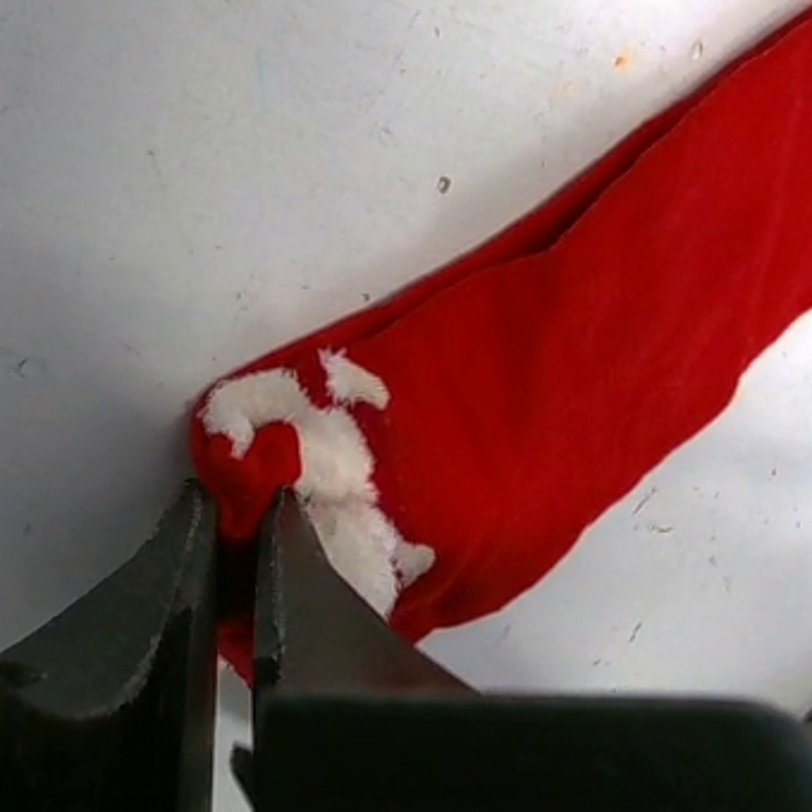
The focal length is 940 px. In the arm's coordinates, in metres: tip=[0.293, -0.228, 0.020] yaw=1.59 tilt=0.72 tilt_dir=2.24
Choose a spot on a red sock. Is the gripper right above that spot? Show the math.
Red sock: at (457, 428)
Where the gripper would land: (213, 473)
Error right in the picture ≈ 0.045 m
Error up in the picture ≈ 0.001 m
Picture right, in the arm's axes = (cos(yaw), sin(yaw)) = (cos(1.59), sin(1.59)) = (-0.019, 1.000)
Picture up, in the arm's axes = (-sin(yaw), cos(yaw)) = (-1.000, -0.019)
Move = error right × picture right + error up × picture up = 0.045 × (-0.019, 1.000) + 0.001 × (-1.000, -0.019) = (-0.002, 0.045) m
Target = tip + move = (0.293, -0.228) + (-0.002, 0.045) = (0.291, -0.183) m
Length of the move = √((-0.002)² + 0.045²) = 0.045 m
Lined up (within 0.02 m)? 0.045 ≥ 0.02, so no
